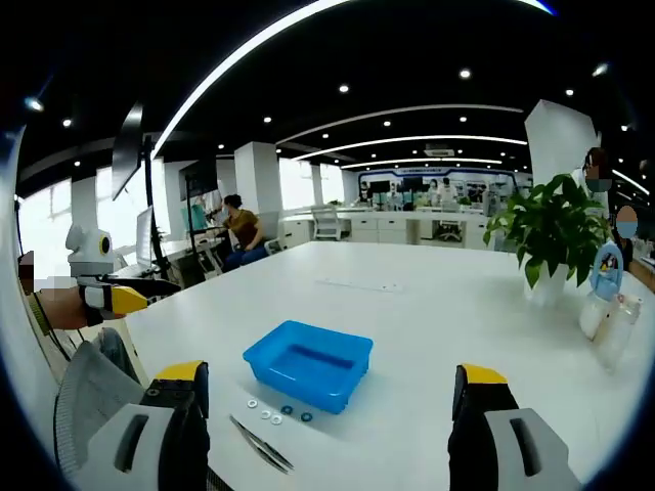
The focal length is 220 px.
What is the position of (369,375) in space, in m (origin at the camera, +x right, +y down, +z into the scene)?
(0.061, 0.178, 0.298)

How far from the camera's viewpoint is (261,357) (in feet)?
1.034

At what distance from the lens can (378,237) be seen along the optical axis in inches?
109.70

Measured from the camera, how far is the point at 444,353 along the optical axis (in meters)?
0.315

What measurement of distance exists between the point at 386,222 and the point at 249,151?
9.953 feet

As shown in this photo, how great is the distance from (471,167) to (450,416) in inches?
246.62

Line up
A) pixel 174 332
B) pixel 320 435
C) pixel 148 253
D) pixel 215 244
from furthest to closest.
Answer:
pixel 215 244
pixel 148 253
pixel 174 332
pixel 320 435

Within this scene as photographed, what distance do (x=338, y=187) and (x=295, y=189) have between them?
1146 millimetres

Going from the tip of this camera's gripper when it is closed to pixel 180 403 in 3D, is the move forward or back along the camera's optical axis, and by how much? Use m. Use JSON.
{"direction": "back", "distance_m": 0.073}

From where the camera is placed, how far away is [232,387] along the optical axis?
27.8 cm

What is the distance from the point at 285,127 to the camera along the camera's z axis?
11.408 feet

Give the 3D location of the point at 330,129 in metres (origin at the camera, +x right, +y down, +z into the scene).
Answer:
(-0.009, -2.774, 3.938)

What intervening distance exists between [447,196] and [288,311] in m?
5.205

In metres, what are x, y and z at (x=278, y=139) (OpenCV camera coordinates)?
(-1.093, -2.577, 3.965)

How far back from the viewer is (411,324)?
41.7 centimetres

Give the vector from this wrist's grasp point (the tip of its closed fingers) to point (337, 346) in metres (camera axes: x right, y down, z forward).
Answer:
(0.007, 0.078, 0.209)

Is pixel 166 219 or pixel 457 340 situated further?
pixel 166 219

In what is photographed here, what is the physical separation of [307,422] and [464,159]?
249.98 inches

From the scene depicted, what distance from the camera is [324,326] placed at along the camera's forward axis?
17.68 inches

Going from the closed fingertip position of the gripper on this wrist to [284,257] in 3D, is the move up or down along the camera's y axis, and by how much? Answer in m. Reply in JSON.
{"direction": "up", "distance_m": 0.081}

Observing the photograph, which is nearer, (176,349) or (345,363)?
(345,363)

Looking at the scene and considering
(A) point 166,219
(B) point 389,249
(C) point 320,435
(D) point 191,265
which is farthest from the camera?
(A) point 166,219

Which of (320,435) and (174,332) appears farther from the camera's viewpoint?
(174,332)

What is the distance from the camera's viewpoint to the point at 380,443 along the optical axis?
18.0 cm

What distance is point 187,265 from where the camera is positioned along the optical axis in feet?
7.669

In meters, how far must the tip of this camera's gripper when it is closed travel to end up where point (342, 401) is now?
0.150

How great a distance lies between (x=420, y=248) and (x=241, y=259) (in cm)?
181.7
